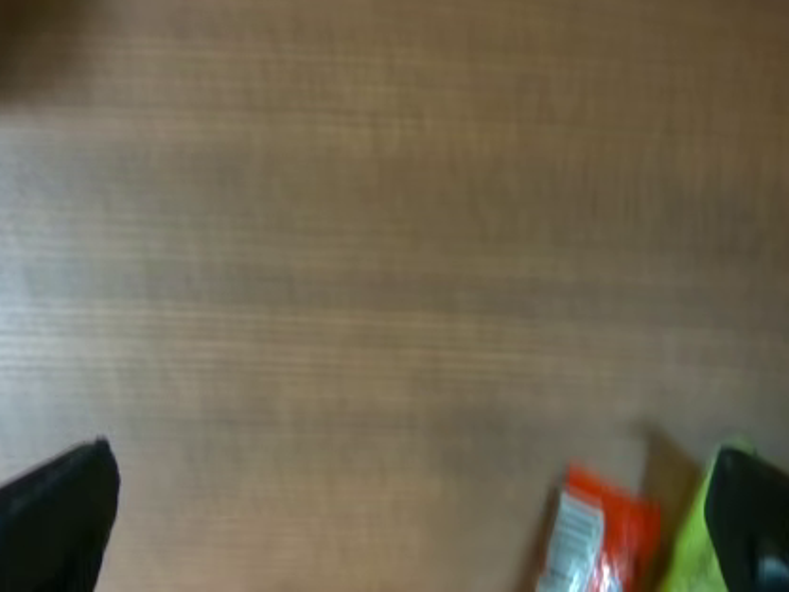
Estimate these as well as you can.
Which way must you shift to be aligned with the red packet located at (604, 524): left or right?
right
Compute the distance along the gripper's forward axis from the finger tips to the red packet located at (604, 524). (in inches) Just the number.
2.8
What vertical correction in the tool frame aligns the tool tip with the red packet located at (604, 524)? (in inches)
3.6 down
